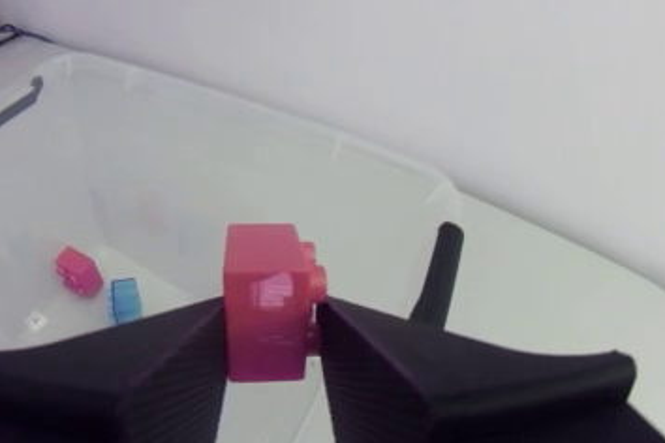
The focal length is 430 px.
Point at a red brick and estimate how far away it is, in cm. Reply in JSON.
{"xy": [269, 306], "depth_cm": 9.8}
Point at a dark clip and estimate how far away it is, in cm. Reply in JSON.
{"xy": [438, 274], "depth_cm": 15.5}
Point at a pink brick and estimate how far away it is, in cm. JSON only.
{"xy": [79, 269], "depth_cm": 30.9}
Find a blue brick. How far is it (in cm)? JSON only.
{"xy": [124, 299], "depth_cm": 29.6}
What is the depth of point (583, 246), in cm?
44.4
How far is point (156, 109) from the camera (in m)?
0.259
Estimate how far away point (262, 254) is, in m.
0.106
